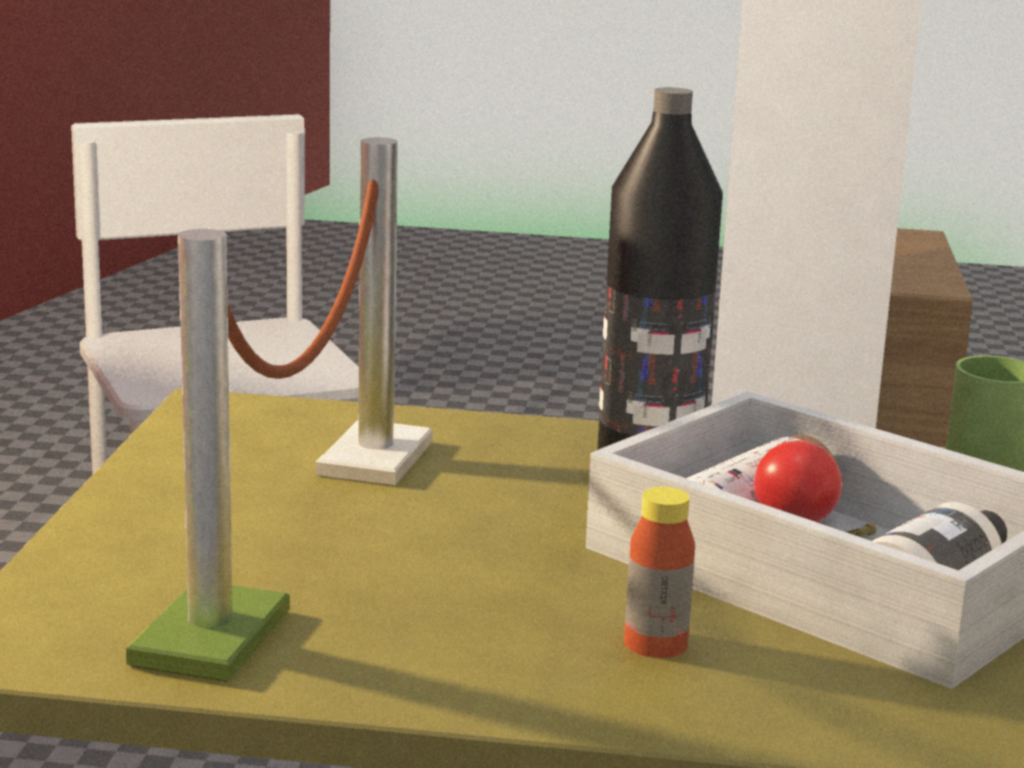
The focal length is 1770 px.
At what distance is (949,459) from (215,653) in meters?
0.557

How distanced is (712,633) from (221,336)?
1.254 ft

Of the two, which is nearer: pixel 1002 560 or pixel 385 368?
pixel 1002 560

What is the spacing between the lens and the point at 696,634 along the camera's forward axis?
3.882 ft

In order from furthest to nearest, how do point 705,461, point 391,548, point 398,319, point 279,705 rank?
point 398,319 → point 705,461 → point 391,548 → point 279,705

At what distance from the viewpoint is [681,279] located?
1.379 meters

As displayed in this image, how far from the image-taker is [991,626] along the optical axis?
3.768ft

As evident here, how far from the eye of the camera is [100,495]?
137.1cm

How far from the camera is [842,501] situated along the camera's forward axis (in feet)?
4.521

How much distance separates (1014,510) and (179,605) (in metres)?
0.594

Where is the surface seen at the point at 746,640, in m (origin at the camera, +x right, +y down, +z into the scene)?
(0.156, 0.170, 1.177)

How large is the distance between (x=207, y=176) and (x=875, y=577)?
2293 mm

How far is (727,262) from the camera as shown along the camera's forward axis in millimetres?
2733

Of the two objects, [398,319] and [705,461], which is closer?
[705,461]

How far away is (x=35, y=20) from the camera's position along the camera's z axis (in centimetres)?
479.2

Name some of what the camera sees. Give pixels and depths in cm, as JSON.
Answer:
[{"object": "bottle", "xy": [660, 576], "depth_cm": 113.1}]

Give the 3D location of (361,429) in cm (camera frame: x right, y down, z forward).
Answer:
(-12.2, 3.7, 144.3)

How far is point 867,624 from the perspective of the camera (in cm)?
115.7
